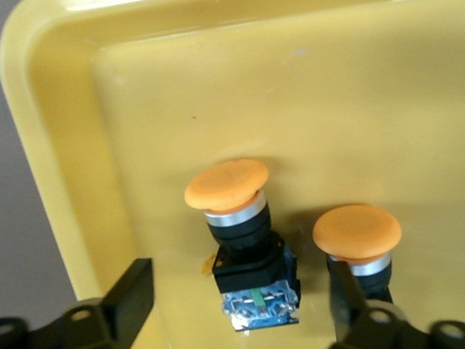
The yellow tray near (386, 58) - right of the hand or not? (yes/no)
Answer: Yes
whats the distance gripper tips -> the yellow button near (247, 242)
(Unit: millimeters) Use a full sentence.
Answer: The yellow button near (247, 242) lies roughly 16 millimeters from the fingertips.
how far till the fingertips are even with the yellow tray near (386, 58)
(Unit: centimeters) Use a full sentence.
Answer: Along the gripper's pointing direction, the yellow tray near (386, 58) lies ahead of the fingertips by 0.6 centimeters.
